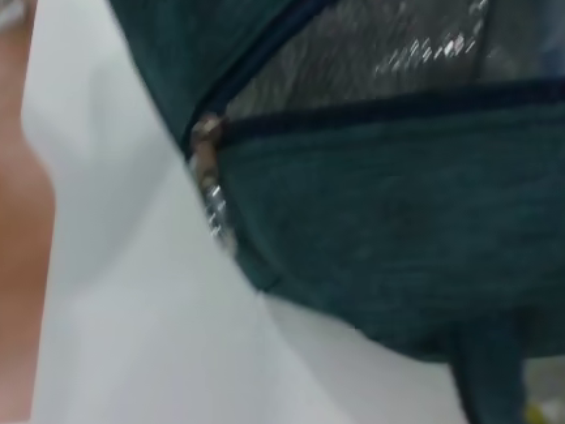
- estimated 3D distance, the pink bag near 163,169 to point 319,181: Not in the image
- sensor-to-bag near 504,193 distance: 16.5 centimeters
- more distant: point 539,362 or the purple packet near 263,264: No purple packet visible
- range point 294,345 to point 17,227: 112.9 centimeters
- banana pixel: Not in frame
